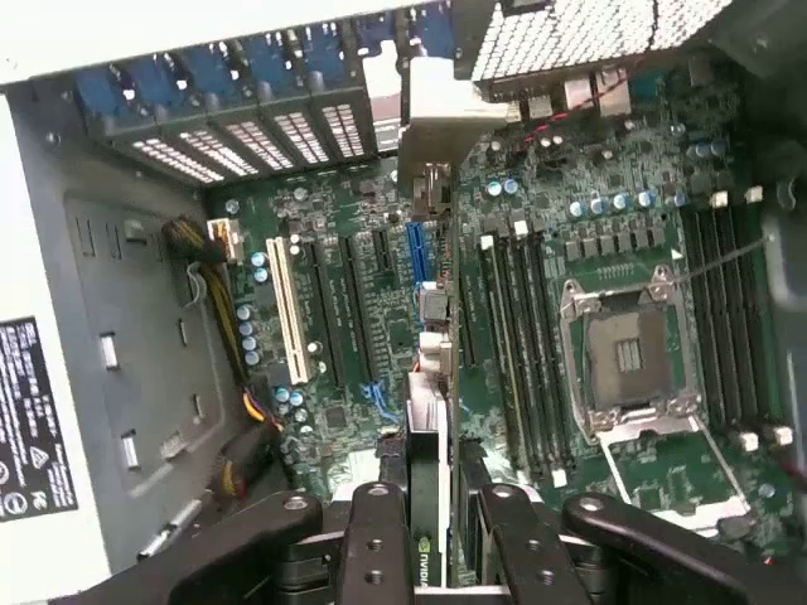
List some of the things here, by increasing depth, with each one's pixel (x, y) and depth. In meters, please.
1. black cable bundle: [184, 237]; 0.230 m
2. blue cable: [377, 398]; 0.298 m
3. green motherboard: [615, 332]; 0.299 m
4. silver CPU socket: [628, 354]; 0.300 m

